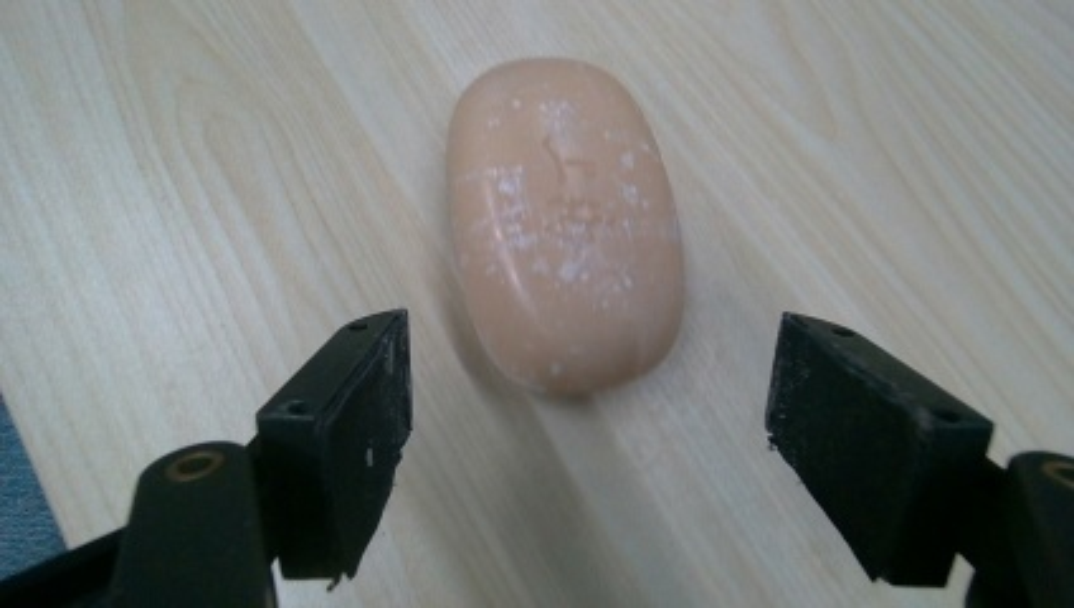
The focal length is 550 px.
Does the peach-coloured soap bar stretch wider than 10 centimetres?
No.
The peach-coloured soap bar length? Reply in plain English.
8.9 centimetres.
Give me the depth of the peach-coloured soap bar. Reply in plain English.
Depth: 13.2 centimetres.
